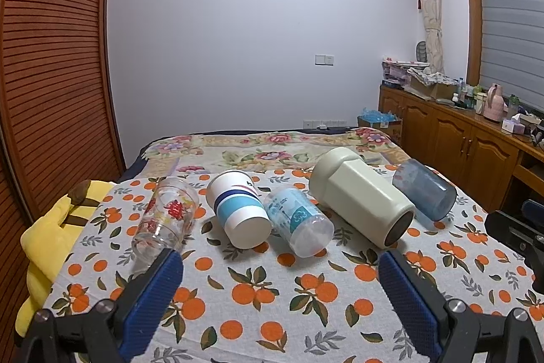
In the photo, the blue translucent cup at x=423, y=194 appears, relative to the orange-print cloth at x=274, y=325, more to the right.
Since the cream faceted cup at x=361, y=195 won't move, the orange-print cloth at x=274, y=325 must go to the right in the image to meet it.
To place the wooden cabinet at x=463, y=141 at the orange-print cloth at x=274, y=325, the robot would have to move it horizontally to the left in the image.
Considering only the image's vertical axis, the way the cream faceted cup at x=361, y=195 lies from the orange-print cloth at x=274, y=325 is up.
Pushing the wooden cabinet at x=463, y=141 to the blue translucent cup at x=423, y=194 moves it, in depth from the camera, closer
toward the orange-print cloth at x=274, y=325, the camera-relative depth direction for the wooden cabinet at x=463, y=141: closer
